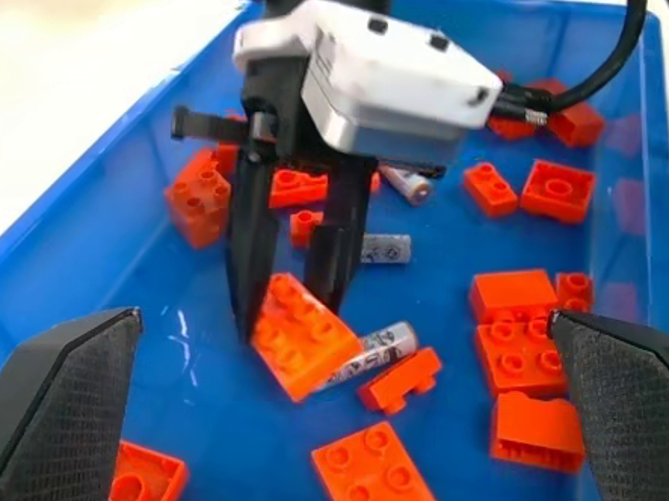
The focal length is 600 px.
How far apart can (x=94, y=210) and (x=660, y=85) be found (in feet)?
0.86

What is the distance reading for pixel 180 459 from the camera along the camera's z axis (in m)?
0.21

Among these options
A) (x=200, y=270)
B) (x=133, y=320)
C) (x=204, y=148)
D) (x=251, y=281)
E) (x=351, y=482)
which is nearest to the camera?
(x=133, y=320)

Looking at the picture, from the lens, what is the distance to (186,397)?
226mm

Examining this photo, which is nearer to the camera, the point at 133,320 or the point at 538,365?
the point at 133,320

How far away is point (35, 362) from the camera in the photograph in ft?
0.23

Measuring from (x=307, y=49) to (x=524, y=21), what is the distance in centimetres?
21.8

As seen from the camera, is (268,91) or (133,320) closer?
(133,320)

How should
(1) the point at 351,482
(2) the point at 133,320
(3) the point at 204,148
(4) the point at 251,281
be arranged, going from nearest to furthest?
(2) the point at 133,320 < (1) the point at 351,482 < (4) the point at 251,281 < (3) the point at 204,148

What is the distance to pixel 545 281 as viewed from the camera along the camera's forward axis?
0.25 meters

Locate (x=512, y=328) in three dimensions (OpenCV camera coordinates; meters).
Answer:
(0.069, 0.031, 0.237)

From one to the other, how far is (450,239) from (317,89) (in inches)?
5.35

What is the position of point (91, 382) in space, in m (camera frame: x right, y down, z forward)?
(-0.032, 0.018, 0.076)

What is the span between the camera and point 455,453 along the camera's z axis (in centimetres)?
21.0

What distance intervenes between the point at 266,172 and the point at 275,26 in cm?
5.1

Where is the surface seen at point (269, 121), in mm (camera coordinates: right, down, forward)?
(-23, -45, 212)

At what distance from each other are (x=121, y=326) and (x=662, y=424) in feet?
0.25

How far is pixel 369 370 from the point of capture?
23.4 cm

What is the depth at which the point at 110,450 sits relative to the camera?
0.268 feet

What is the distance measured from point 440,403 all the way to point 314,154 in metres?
0.10

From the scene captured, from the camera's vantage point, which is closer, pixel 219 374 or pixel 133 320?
pixel 133 320

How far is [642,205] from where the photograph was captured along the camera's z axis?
0.753 feet

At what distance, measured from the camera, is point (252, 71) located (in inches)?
8.70
